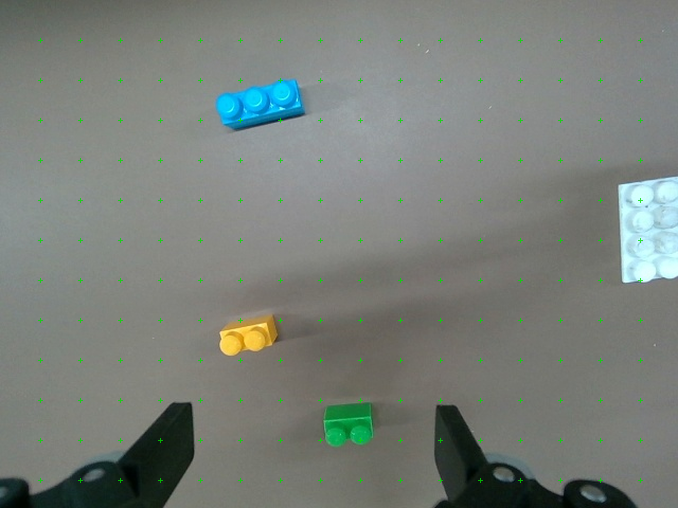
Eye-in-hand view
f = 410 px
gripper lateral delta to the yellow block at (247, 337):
4.2 in to the left
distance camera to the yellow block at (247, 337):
19.7 in
